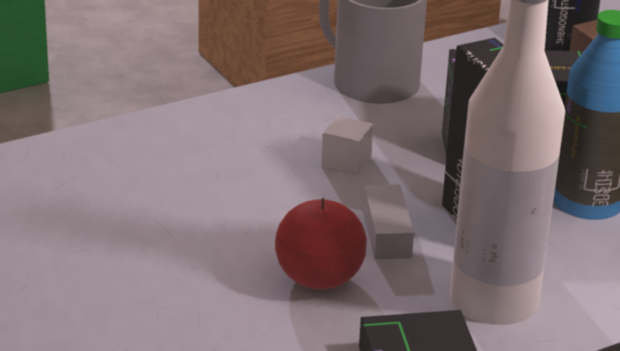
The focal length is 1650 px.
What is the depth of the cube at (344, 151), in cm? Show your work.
Physical span ~ 5.0 cm
Edges: (341, 170), (352, 119)
Span in pixels = sqrt((352 - 341)**2 + (170 - 119)**2) = 52 px
Depth = focal length * physical span / span in pixels = 1650 * 5.0 / 52 = 158.7 cm
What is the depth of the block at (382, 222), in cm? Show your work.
Physical span ~ 3.8 cm
Edges: (367, 226), (409, 216)
Span in pixels = sqrt((409 - 367)**2 + (226 - 216)**2) = 43 px
Depth = focal length * physical span / span in pixels = 1650 * 3.8 / 43 = 145.8 cm
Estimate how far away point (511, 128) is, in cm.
127.3
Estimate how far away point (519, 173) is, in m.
1.293
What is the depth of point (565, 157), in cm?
149.8
